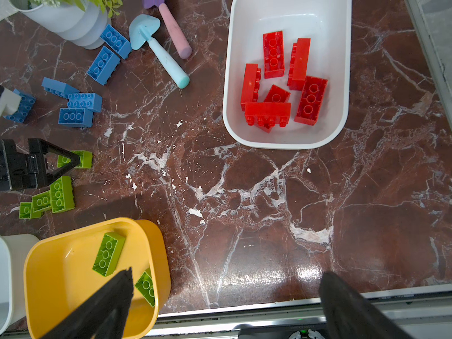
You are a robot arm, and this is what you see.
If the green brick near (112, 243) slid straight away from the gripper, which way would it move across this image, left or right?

left

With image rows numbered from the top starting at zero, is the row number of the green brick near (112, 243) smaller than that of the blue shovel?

no

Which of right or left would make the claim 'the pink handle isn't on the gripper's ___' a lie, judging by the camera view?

left

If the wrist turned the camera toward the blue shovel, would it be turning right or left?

left

